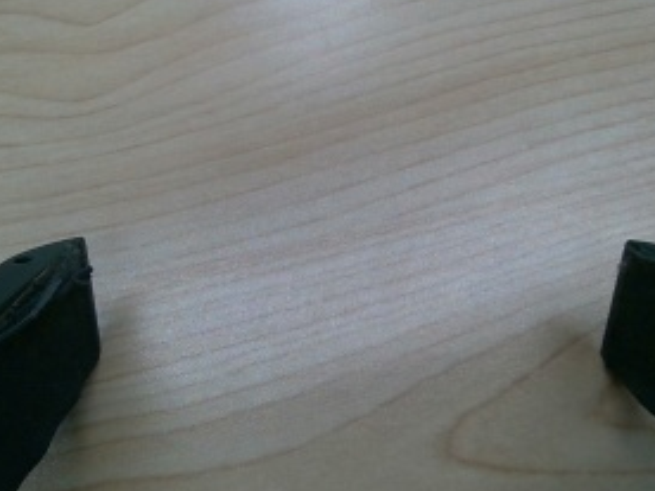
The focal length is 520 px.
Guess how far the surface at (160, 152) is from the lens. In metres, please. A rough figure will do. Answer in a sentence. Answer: In this image, the depth of the surface at (160, 152) is roughly 0.11 m.
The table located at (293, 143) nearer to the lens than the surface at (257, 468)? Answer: no
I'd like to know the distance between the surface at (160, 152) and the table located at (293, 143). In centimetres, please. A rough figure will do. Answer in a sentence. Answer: In the real scene, the surface at (160, 152) and the table located at (293, 143) are separated by 3 cm, point to point.
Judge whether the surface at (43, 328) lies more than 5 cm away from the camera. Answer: yes
